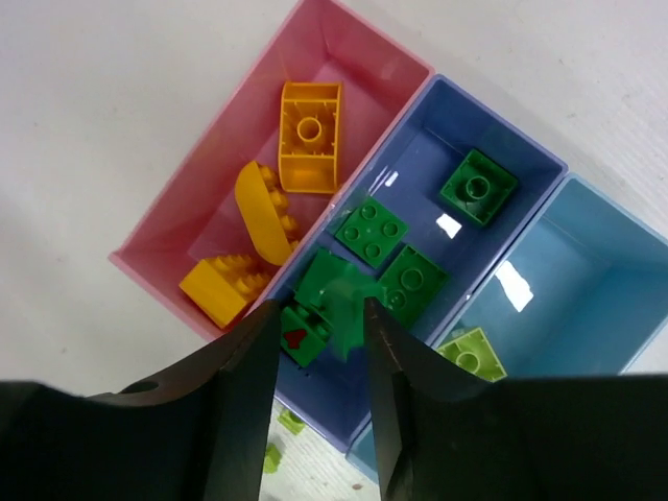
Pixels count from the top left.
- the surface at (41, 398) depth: 0.034 m
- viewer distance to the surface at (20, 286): 0.287 m
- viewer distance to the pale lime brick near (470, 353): 0.232 m
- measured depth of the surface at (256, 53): 0.270 m
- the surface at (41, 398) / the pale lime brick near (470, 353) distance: 0.227 m
